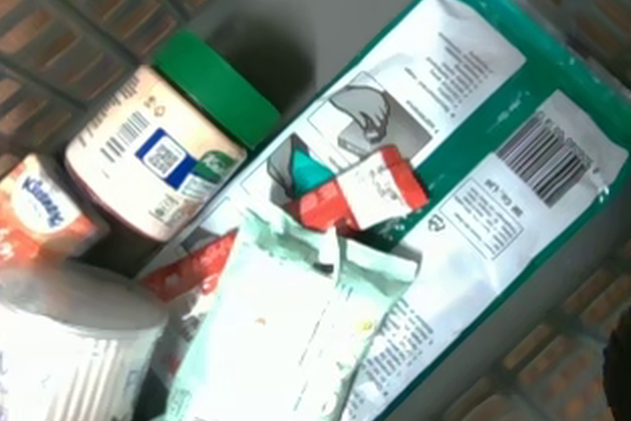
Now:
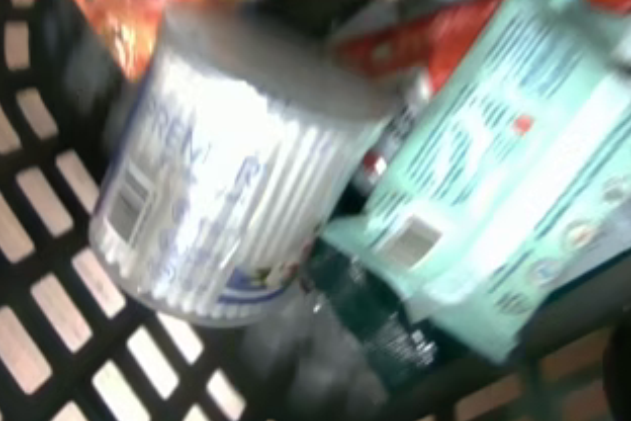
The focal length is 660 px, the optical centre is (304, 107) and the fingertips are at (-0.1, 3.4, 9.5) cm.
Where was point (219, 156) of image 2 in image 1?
[22, 371]
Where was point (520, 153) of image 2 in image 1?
[262, 342]
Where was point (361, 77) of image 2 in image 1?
[154, 300]
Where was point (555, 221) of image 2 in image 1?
[301, 395]
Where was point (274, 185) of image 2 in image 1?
[67, 388]
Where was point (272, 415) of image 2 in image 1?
out of view
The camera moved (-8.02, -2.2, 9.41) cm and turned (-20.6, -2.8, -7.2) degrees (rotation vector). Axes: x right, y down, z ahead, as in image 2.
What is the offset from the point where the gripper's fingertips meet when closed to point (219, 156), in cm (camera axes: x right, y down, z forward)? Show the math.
In image 1: (22, 371)
Lens distortion: small
Without the rotation = (22, 371) rotated by (20.6, 2.8, 7.2) degrees = (62, 87)
Shift in x = 62 - 219 = -157 px
Pixels from centre = 62 - 304 = -242 px
Depth = (focal length · move right - pixels from centre · move ahead) / shift = (660 · (-8.02) - (-242) · 9.41) / (-157) = (-5293.2 - (-2277.22)) / (-157) = -3015.98 / (-157) = 19.2 cm
Right of the camera = (x - centre x) · depth / focal length = (219 - 304) · 19.2 / 660 = -2.5 cm
Down from the camera = (y - centre y) · depth / focal length = (156 - 107) · 19.2 / 660 = 1.4 cm
Offset = (right, down, depth) - fingertips = (-2.5, 1.4, 19.2) - (-0.1, 3.4, 9.5) = (-2.4, -2.0, 9.7) cm
Is that point where the fingertips would close? no
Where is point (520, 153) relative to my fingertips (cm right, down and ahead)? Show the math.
In image 1: (262, 342)
Lens distortion: small
Without the rotation = (262, 342) rotated by (20.6, 2.8, 7.2) degrees = (283, 91)
Shift in x = 283 - 520 = -237 px
Pixels from centre = 283 - 304 = -21 px
Depth = (focal length · move right - pixels from centre · move ahead) / shift = (660 · (-8.02) - (-21) · 9.41) / (-237) = (-5293.2 - (-197.61)) / (-237) = -5095.59 / (-237) = 21.5 cm
Right of the camera = (x - centre x) · depth / focal length = (520 - 304) · 21.5 / 660 = 7.0 cm
Down from the camera = (y - centre y) · depth / focal length = (153 - 107) · 21.5 / 660 = 1.5 cm
Offset = (right, down, depth) - fingertips = (7.0, 1.5, 21.5) - (-0.1, 3.4, 9.5) = (7.1, -1.9, 12.0) cm
Is that point where the fingertips would close? no
